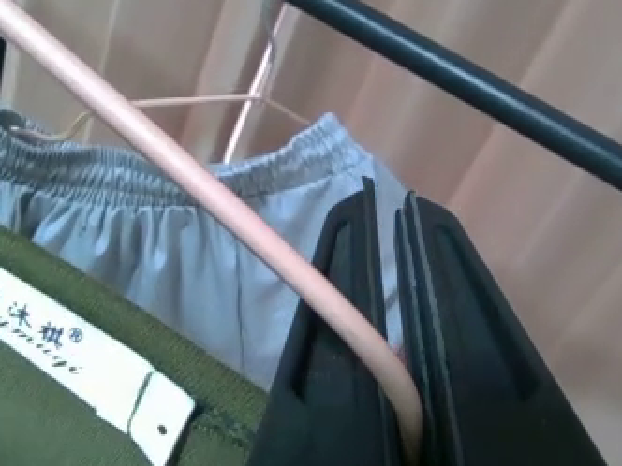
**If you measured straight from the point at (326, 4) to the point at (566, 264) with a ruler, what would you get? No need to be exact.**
14 in.

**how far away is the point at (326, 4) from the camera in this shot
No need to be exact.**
13 in.

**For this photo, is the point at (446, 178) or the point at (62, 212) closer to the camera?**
The point at (62, 212).

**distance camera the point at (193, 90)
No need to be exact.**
26 in.

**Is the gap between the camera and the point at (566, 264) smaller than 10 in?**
Nope.

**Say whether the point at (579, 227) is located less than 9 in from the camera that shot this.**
Nope.

